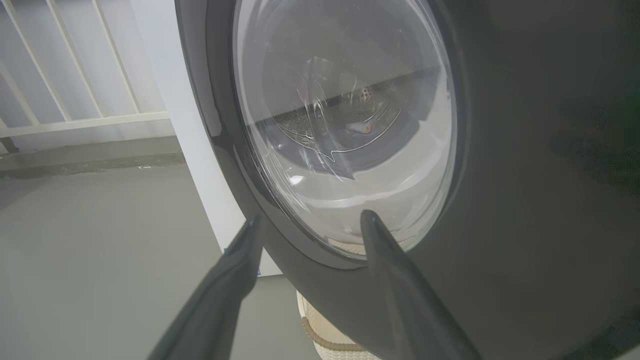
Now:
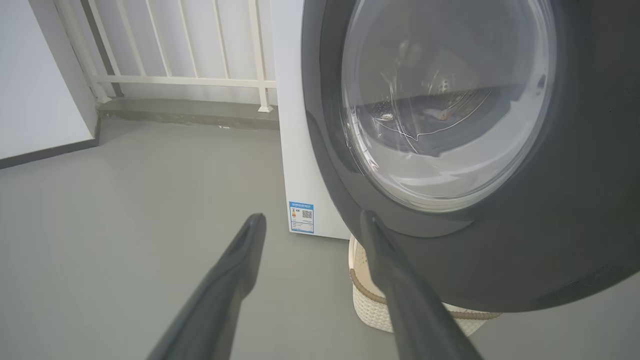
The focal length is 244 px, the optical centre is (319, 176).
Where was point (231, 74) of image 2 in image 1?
[142, 108]
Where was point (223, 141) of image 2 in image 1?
[146, 184]
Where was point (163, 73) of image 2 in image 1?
[60, 118]
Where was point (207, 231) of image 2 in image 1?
[133, 303]
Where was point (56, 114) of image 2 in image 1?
out of view
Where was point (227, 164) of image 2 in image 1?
[152, 211]
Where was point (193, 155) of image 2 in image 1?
[110, 208]
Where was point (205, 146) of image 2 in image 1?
[124, 194]
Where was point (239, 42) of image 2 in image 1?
[146, 72]
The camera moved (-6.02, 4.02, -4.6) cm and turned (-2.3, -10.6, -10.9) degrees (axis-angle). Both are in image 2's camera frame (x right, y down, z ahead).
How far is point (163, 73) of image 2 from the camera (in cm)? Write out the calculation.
In image 1: (60, 118)
Lens distortion: too large to triangulate
Depth ≈ 128.7 cm
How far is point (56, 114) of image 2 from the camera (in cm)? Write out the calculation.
In image 1: out of view, so can't triangulate
Depth ≈ 106.2 cm
